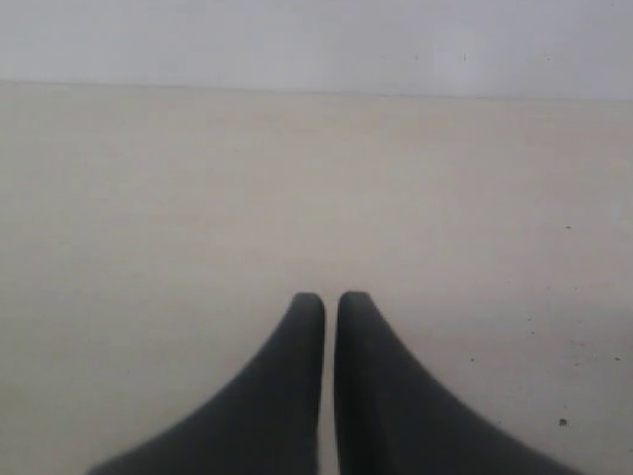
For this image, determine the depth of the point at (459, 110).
About 0.664 metres.

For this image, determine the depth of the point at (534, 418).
About 0.332 metres.

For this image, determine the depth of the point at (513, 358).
About 0.367 metres.

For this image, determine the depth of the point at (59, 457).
About 0.313 metres.

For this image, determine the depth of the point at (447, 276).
About 0.429 metres.

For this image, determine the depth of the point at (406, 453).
About 0.063 metres.

